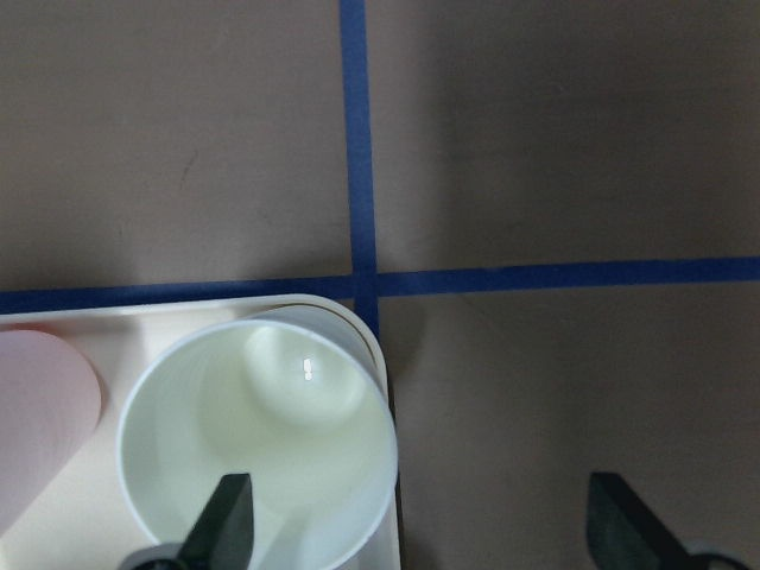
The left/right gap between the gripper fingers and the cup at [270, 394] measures 61 millimeters to the left.
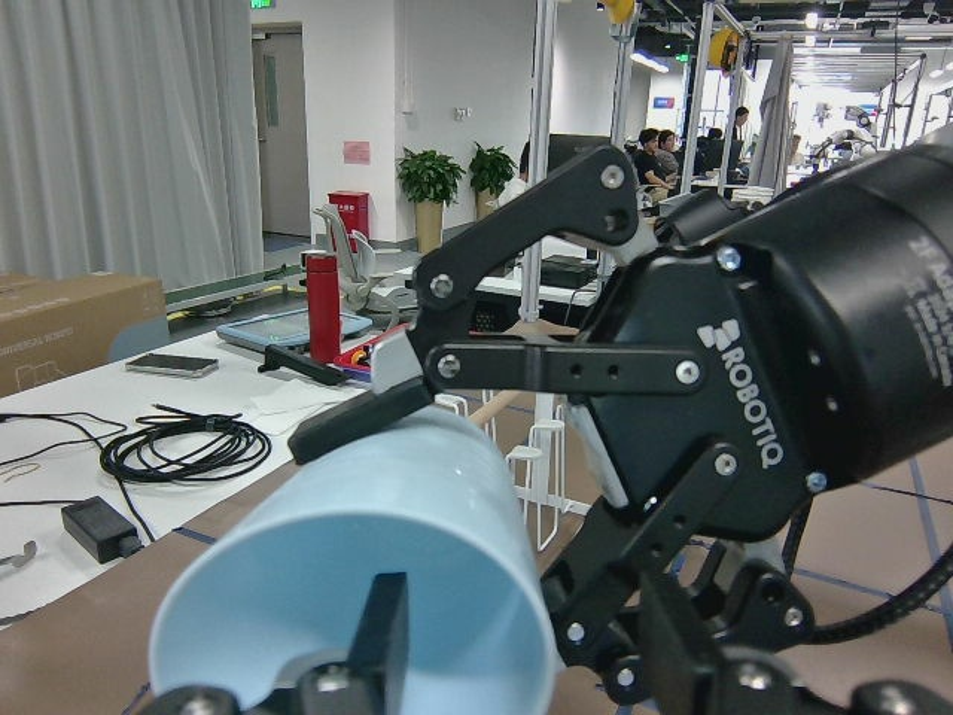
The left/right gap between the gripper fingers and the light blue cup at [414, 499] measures 25 millimeters to the left.
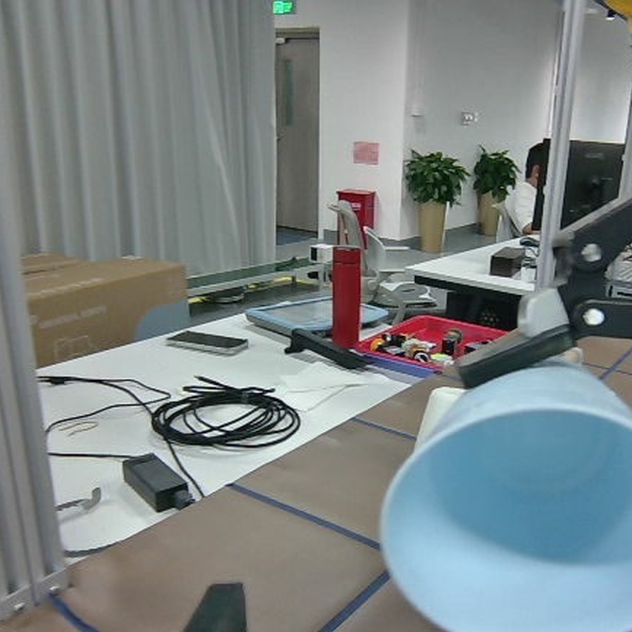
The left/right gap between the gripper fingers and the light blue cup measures 33 millimeters to the right.
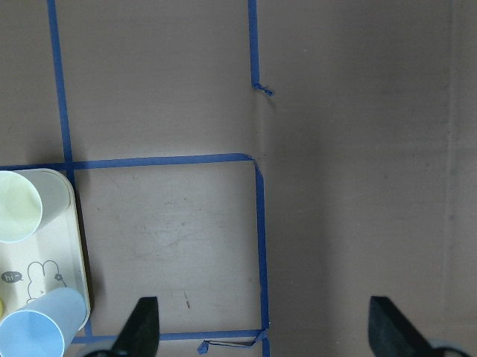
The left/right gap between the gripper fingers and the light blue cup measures 269 millimeters to the left.
